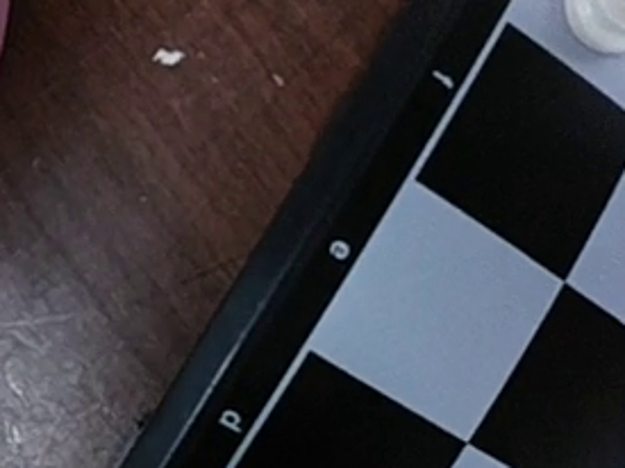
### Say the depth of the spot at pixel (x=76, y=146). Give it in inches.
5.1 inches

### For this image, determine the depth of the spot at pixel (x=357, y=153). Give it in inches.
4.7 inches

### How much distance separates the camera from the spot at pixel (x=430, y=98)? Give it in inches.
4.8 inches

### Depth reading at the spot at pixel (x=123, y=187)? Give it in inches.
5.2 inches

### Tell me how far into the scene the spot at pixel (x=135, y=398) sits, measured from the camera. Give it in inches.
5.2 inches

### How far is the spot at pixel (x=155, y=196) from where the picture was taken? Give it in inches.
5.2 inches

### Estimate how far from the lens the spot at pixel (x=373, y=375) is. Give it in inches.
4.8 inches

